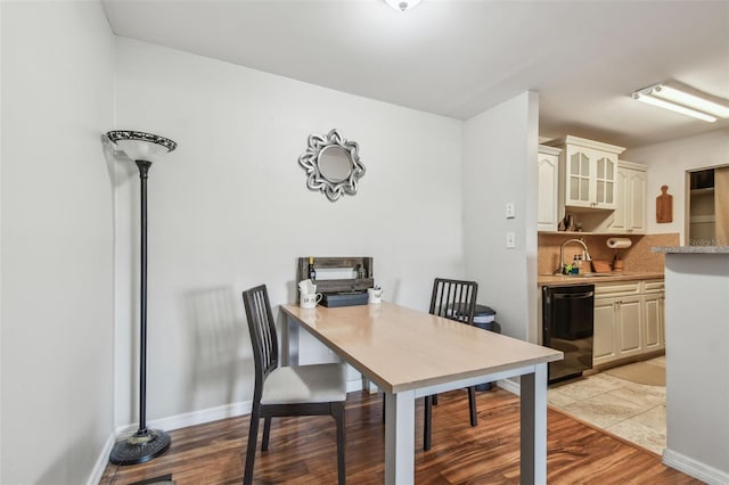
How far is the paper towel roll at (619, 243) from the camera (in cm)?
403.1
